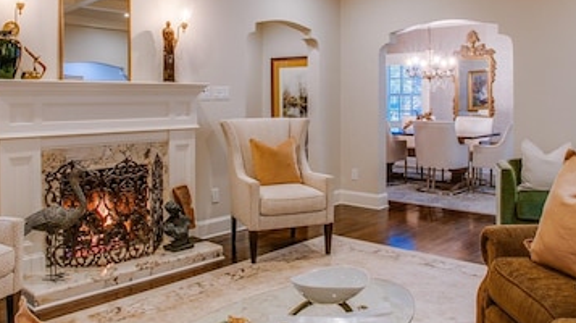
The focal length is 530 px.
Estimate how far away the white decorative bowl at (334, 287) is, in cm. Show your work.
Opposite edges: (291, 283), (369, 279)
True span ≈ 32.2 cm
Span in the image = √((369 − 291)² + (283 − 279)²) = 78 px
Depth = focal length × true span ÷ span in the image = 530 × 32.2 ÷ 78 = 218.8 cm
